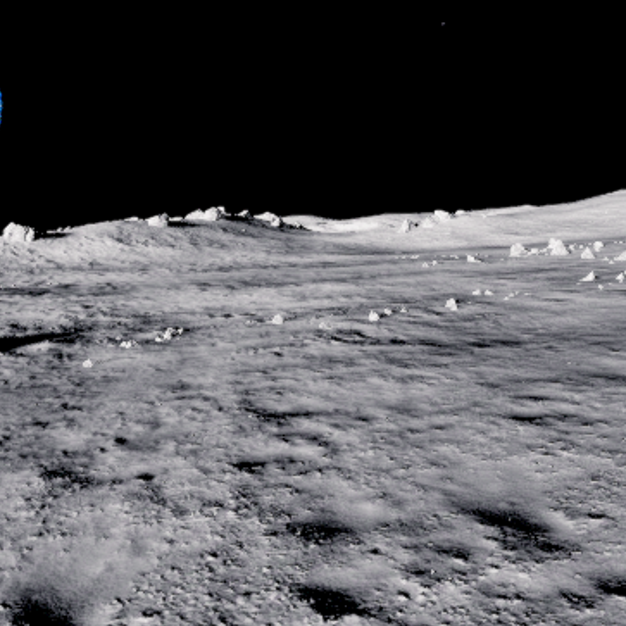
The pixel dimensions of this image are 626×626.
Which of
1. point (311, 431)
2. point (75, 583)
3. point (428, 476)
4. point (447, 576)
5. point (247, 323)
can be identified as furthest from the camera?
point (247, 323)

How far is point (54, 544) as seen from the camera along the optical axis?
6306 millimetres

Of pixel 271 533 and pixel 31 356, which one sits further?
pixel 31 356

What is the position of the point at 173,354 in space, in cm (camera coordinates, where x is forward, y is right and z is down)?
(1787, -418, 123)

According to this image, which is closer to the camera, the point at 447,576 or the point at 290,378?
the point at 447,576

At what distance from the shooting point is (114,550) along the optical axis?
5.97 metres

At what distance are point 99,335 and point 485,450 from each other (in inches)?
785

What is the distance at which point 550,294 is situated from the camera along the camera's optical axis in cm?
2261

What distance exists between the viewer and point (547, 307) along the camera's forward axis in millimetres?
18908

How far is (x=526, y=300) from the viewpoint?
69.2 feet

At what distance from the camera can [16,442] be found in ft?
33.9

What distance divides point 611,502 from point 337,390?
6157mm

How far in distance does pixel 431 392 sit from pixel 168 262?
59712 mm

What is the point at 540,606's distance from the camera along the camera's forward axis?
418 cm

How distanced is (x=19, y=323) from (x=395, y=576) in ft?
89.5

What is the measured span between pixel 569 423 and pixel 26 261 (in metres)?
72.1

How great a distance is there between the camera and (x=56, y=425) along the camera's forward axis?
1113cm

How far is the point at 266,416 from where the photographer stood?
9.90m

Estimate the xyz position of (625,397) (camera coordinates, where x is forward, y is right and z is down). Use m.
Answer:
(8.63, 5.16, 1.39)

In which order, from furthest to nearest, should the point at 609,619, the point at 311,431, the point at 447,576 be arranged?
the point at 311,431, the point at 447,576, the point at 609,619

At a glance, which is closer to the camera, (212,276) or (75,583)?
(75,583)

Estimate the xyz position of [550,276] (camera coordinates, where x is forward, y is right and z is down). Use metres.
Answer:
(29.79, 13.58, -2.05)

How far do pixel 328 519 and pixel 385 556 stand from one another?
0.95 meters
